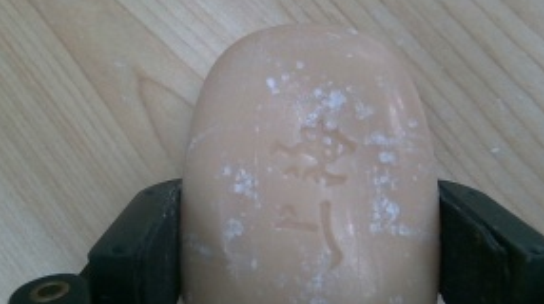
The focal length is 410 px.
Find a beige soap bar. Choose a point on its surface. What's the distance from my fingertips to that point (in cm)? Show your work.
Where the fingertips would meet: pixel (305, 219), depth ~ 11.2 cm
Beige soap bar: pixel (310, 202), depth ~ 7.1 cm
Ahead = object depth - fingertip depth = 7.1 - 11.2 = -4.1 cm
Right of the fingertips ~ -0.2 cm
Down from the fingertips ~ -0.6 cm
Distance = sqrt(ahead**2 + right**2 + down**2) = sqrt((-4.1)**2 + (-0.2)**2 + (-0.6)**2) = 4.1 cm
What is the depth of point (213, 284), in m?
0.071
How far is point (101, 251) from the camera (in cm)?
6.5
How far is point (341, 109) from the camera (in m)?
0.075
